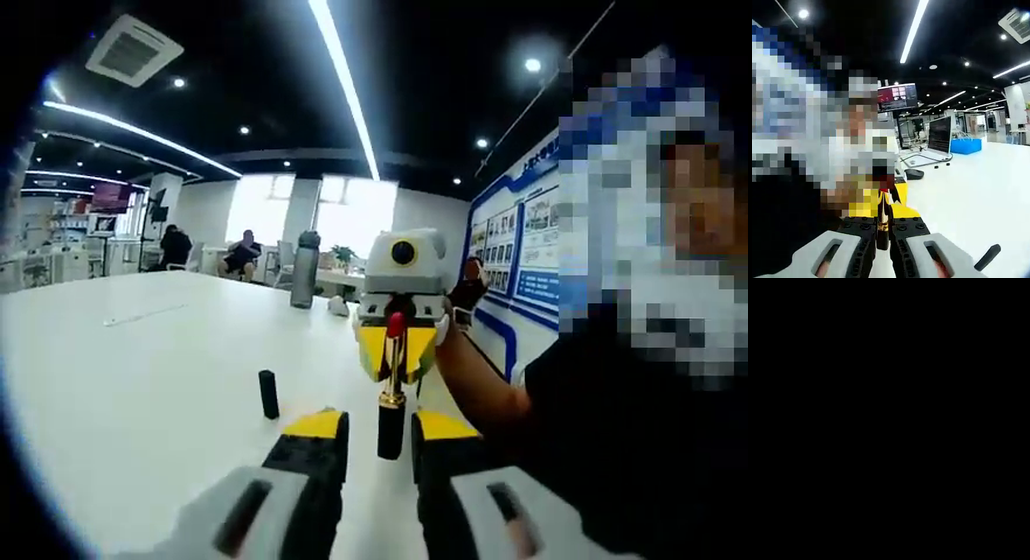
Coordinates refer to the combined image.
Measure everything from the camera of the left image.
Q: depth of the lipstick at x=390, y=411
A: Looks like 0.4ft.
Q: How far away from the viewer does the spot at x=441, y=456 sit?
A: It's roughly 0.2ft from the lens.
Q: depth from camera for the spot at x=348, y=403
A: I'd say 0.9ft.
